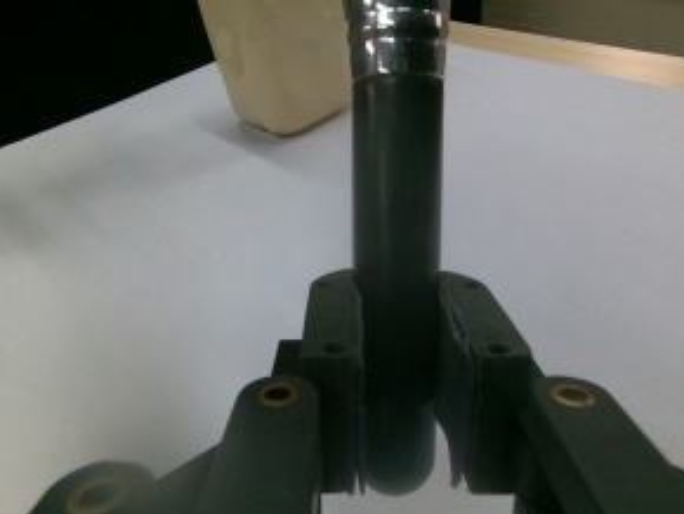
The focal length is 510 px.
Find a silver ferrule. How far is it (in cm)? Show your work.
Location: (395, 27)
Opposite edges: (350, 40), (444, 40)
Size in the image = 444 − 350 = 94 px
Real size ≈ 1.4 cm
Depth = focal length × real size ÷ size in the image = 510 × 1.4 ÷ 94 = 7.6 cm
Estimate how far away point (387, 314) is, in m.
0.08
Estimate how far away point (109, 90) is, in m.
0.77
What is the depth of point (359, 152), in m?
0.08
